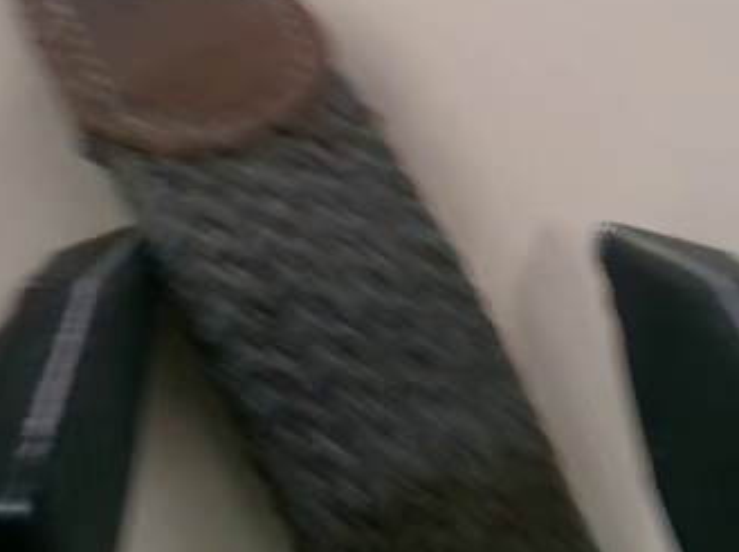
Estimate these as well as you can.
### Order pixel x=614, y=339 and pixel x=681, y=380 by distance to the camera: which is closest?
pixel x=681, y=380

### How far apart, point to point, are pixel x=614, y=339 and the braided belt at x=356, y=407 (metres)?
0.033 m

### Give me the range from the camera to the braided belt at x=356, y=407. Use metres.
0.089 m

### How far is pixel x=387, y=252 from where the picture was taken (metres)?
0.095 m

